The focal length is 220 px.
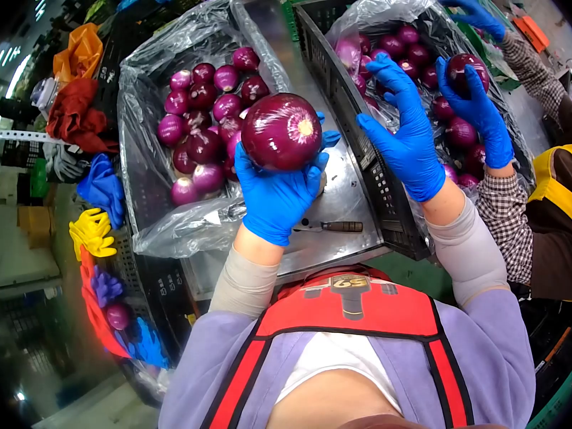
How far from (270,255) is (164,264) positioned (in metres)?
0.403

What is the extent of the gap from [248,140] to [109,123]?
1.635 ft

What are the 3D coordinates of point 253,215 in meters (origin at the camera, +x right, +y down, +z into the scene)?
(-0.043, 0.001, 0.287)

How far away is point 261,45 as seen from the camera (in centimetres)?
34.2

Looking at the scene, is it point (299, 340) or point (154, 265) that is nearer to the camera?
point (299, 340)

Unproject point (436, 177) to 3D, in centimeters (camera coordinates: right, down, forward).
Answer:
(17.2, -4.2, 20.6)

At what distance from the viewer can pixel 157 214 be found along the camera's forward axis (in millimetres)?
467

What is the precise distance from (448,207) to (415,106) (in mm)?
124

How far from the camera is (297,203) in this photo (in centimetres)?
28.3

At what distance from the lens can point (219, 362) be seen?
19.0 cm

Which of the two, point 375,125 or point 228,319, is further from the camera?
point 228,319

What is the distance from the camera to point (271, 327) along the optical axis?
0.759 ft

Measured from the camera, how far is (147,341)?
0.436m

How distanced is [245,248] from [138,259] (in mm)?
348

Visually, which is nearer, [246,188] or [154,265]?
[246,188]

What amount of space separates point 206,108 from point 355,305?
59.2 cm

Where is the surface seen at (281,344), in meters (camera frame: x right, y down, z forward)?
(-0.005, 0.136, 0.202)

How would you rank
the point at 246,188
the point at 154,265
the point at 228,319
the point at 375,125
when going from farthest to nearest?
the point at 154,265 → the point at 228,319 → the point at 246,188 → the point at 375,125

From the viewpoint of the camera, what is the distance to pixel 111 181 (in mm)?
435

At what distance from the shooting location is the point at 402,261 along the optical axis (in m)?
1.406

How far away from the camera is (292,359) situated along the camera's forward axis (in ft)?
0.617

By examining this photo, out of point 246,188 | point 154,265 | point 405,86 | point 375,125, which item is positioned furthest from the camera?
point 154,265

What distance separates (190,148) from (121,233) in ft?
0.955
